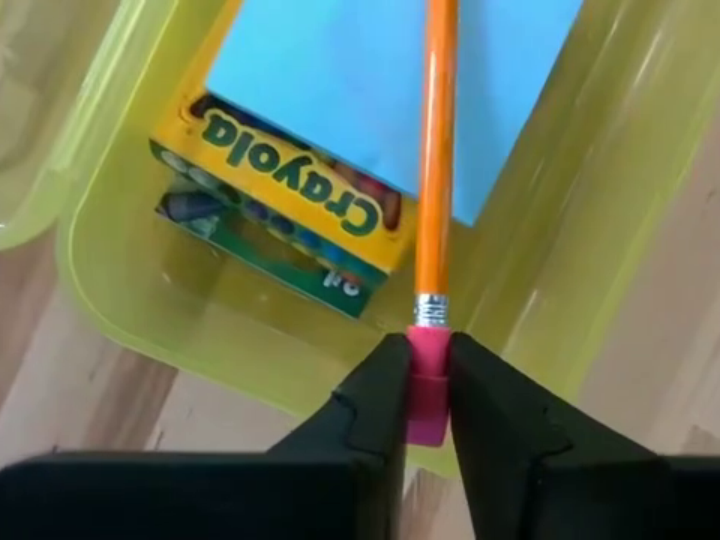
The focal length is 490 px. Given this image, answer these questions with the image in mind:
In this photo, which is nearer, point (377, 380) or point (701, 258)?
point (377, 380)

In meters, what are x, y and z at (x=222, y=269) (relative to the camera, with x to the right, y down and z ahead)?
(-0.044, 0.000, 0.159)

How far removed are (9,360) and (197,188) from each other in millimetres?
80

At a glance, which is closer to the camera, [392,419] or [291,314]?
[392,419]

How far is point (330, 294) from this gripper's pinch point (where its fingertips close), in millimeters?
56

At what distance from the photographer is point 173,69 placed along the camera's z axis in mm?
154

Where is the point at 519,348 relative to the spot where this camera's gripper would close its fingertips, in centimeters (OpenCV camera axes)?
(4.0, 0.8, 6.1)

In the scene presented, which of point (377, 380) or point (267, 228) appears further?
point (267, 228)

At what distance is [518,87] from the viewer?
4.94 inches

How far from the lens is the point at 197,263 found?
15.9 centimetres

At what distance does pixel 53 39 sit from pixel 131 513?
0.533ft

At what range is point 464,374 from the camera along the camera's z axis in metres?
0.087

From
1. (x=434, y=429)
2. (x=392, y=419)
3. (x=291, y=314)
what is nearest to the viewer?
(x=392, y=419)

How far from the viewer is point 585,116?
0.540ft

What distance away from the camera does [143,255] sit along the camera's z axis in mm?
157

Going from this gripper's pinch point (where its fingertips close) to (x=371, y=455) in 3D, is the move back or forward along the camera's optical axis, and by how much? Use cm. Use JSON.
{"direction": "back", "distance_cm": 5.1}

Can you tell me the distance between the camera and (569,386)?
171 millimetres

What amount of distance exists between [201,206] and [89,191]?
0.035 metres

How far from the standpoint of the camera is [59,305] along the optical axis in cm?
15.7

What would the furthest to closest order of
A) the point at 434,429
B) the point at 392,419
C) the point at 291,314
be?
the point at 291,314 → the point at 434,429 → the point at 392,419

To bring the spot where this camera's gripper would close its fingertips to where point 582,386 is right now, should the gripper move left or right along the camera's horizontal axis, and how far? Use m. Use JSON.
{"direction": "right", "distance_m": 0.064}

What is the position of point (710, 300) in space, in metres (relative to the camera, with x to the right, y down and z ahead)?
(0.132, 0.012, 0.173)

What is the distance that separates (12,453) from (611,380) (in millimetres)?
204

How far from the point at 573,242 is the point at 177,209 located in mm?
133

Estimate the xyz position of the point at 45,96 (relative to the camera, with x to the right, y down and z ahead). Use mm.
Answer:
(-95, -52, 152)

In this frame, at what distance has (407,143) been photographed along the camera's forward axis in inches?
4.89

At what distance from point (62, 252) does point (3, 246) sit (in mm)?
18
